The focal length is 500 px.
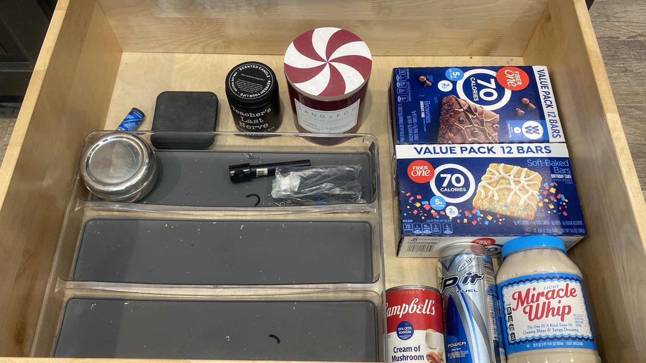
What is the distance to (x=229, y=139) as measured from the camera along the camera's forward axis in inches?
32.2

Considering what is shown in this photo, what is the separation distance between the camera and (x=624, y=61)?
1231 millimetres

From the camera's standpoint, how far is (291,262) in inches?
27.5

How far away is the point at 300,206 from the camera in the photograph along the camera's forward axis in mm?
739

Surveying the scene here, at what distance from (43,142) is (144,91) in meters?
0.24

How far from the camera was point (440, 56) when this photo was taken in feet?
2.99

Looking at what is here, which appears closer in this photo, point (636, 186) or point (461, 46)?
point (636, 186)

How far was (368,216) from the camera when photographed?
74 centimetres

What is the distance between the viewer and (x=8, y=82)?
105cm

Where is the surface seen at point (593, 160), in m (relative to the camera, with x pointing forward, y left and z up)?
(0.68, -0.37, 0.03)

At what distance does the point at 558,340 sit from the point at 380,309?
0.71 feet

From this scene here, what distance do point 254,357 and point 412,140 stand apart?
0.37m

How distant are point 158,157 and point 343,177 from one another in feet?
0.95

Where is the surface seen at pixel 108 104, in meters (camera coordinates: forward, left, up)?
(0.86, 0.37, 0.13)

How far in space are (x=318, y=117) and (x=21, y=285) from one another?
0.45 metres

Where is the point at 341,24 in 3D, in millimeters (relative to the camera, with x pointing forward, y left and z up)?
(848, -31, 266)

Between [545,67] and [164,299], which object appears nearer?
[164,299]

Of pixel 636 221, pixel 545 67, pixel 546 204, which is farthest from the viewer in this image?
pixel 545 67

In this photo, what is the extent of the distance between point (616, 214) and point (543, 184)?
4.1 inches

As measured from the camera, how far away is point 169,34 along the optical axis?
879 millimetres

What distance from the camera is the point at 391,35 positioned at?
0.87 m

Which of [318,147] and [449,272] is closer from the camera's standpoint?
[449,272]

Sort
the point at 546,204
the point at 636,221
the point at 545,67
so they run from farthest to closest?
1. the point at 545,67
2. the point at 546,204
3. the point at 636,221
